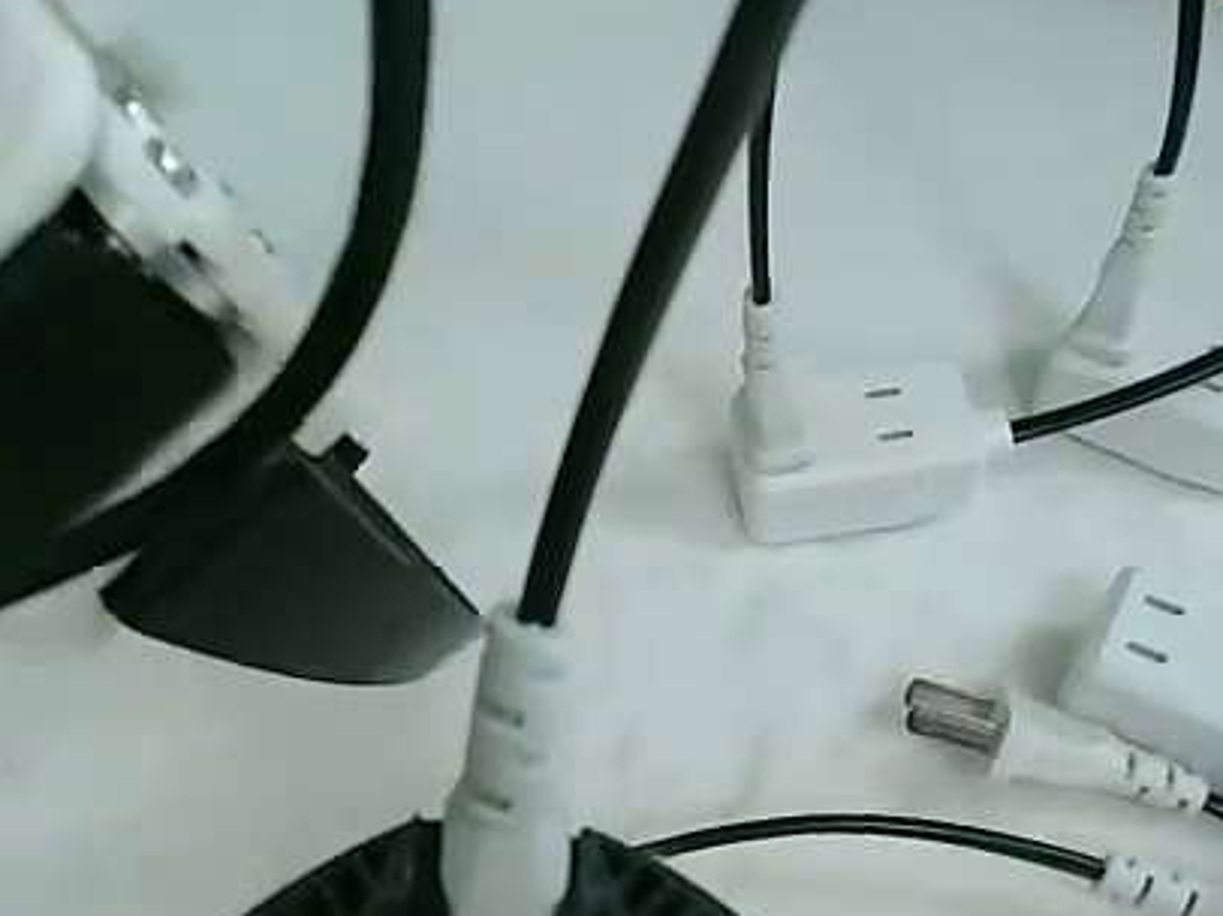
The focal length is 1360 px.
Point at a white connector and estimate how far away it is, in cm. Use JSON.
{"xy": [844, 450], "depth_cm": 28.9}
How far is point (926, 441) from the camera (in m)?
0.290
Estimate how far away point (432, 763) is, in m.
0.272
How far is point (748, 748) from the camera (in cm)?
26.9
